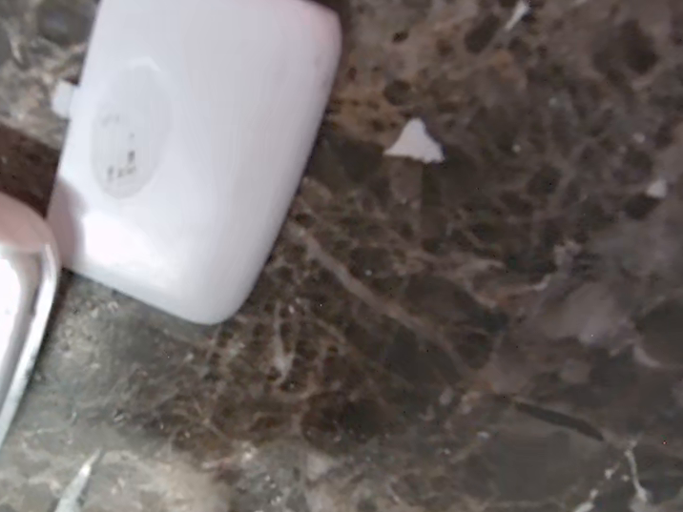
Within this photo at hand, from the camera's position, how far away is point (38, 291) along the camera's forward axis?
0.091m

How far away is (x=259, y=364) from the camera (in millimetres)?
113

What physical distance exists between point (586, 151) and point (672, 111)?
13 millimetres

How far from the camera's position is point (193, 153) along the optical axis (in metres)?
0.094

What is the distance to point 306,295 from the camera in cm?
11.0

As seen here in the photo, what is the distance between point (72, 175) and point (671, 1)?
0.091 m

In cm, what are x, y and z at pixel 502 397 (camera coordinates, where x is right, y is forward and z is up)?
(2.7, 12.2, -2.4)

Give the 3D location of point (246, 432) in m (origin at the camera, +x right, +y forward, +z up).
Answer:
(-0.018, 0.116, -0.030)

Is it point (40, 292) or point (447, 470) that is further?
point (447, 470)

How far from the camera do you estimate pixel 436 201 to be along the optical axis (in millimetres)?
109

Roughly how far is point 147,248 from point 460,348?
0.185 feet

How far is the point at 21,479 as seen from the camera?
0.112m

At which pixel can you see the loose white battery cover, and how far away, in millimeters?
(188, 130), 93 millimeters

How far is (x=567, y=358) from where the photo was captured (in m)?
0.121

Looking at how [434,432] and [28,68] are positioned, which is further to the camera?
[434,432]

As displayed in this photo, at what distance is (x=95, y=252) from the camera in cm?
9.7
